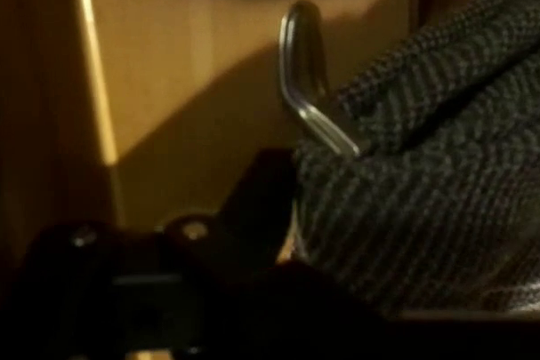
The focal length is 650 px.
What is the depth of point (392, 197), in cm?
14.5
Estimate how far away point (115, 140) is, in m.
0.125
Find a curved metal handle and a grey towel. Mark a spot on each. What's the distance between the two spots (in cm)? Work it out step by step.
Curved metal handle: pixel (301, 56), depth ≈ 15.8 cm
Grey towel: pixel (482, 180), depth ≈ 15.3 cm
Difference in the image plane ≈ 5.2 cm
Depth difference = 15.8 − 15.3 = 0.5 cm
Distance = √(difference in the image plane² + depth difference²) = √(5.2² + 0.5²) = 5.2 cm
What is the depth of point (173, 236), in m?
0.113
